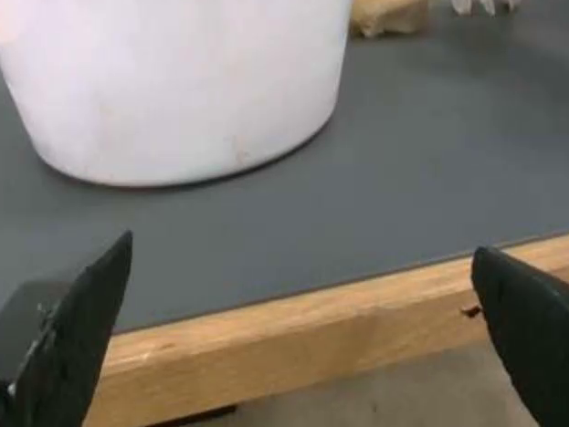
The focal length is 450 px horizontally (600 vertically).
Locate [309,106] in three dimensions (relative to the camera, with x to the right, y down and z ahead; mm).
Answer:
(12, -40, 228)

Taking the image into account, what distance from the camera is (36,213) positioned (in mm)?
199

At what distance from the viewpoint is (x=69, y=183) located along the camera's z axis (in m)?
0.22

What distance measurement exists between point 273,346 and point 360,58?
0.789ft

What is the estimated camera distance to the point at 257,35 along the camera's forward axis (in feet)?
0.62

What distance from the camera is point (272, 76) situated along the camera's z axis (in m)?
0.20

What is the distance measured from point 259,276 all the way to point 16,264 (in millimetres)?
98

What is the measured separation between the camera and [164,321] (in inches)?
5.91

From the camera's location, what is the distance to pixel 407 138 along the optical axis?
0.24 metres

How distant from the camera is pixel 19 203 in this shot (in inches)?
8.12

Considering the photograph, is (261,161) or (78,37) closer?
(78,37)

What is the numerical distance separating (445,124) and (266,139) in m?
0.11

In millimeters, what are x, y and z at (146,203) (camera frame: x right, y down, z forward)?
(-64, -3, 203)

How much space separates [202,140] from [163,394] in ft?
0.29

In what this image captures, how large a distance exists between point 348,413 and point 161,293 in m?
0.96

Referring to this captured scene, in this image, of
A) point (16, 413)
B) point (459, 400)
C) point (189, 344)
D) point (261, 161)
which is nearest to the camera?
point (16, 413)

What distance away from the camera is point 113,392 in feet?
0.46

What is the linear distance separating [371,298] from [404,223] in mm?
39

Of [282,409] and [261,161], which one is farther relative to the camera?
[282,409]

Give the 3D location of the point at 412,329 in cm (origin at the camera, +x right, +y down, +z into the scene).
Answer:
(4.6, 3.2, 16.1)

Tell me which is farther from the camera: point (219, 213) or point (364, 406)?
point (364, 406)

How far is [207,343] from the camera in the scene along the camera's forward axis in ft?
0.47

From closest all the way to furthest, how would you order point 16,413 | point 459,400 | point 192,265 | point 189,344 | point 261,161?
point 16,413 → point 189,344 → point 192,265 → point 261,161 → point 459,400
